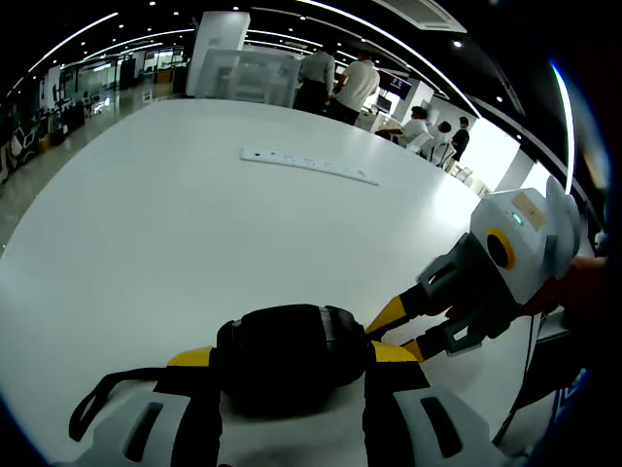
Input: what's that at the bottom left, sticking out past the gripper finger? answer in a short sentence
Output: it's a thin black strap in a loop.
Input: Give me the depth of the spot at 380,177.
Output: approx. 38.7 centimeters
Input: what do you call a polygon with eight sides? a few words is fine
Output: an octagon
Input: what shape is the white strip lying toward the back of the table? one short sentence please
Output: it's a long, thin rectangle.
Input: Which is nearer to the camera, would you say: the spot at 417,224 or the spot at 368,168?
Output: the spot at 417,224
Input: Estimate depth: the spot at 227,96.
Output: approx. 80.1 centimeters
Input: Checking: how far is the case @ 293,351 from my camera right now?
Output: approx. 8.1 centimeters
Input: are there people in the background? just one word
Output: yes
